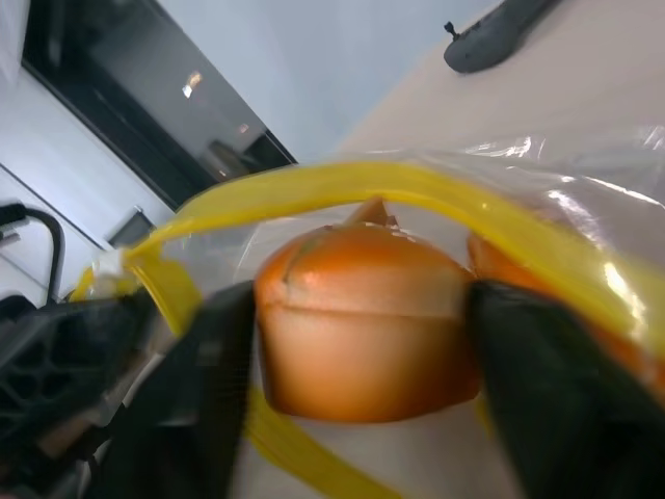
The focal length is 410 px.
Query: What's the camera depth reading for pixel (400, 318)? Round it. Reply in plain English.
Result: I'd say 8cm.
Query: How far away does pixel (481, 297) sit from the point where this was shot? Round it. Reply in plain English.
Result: It's 9cm away.
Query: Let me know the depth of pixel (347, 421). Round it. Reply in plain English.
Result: Somewhere near 8cm.
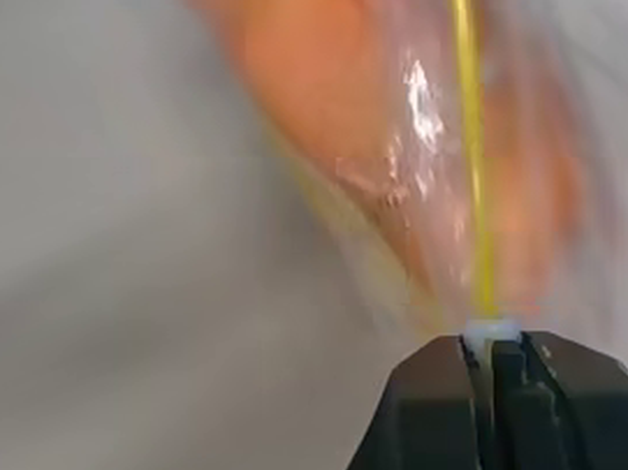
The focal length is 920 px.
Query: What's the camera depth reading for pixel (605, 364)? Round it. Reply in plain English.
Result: I'd say 8cm.
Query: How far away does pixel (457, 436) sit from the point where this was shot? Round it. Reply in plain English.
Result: It's 7cm away.
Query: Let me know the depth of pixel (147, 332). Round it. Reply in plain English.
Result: Somewhere near 16cm.
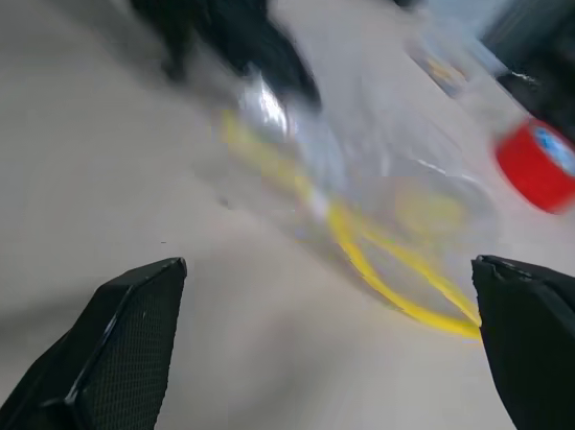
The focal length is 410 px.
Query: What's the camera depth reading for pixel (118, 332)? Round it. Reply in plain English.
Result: I'd say 7cm.
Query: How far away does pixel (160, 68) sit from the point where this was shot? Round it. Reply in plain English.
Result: It's 23cm away.
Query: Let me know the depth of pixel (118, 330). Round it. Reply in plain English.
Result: Somewhere near 7cm.
